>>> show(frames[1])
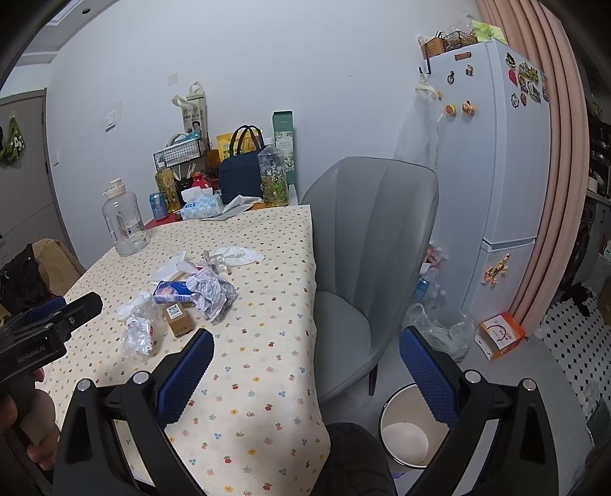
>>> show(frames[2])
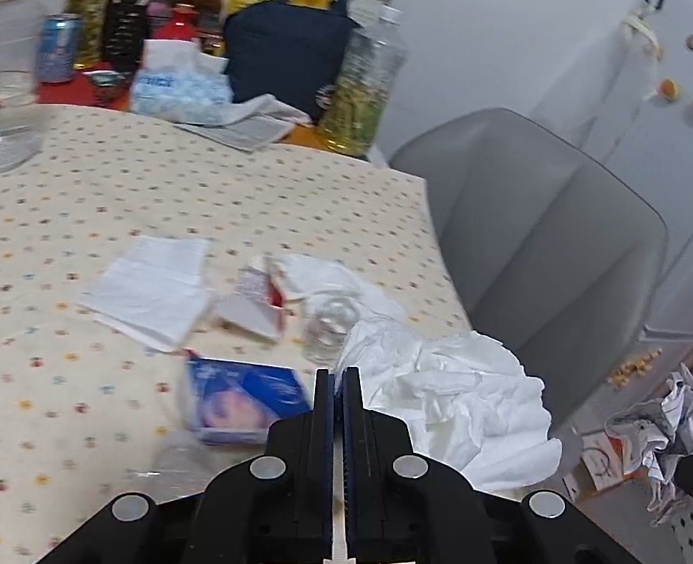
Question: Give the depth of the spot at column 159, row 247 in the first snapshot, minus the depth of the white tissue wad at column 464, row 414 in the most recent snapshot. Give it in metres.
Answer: 0.433

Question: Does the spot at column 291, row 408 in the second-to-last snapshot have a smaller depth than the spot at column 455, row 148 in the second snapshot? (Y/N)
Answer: Y

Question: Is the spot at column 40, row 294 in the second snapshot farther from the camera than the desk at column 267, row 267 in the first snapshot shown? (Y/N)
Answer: N

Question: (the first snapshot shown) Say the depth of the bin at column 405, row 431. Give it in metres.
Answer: 0.549

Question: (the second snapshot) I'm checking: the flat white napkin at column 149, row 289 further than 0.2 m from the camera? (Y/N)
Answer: Y

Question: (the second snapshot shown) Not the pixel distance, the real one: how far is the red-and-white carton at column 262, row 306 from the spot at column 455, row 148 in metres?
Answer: 0.502

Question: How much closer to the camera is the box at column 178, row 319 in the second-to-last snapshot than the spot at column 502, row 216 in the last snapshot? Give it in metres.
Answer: 0.378

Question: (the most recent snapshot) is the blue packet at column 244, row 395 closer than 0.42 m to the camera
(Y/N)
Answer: Y

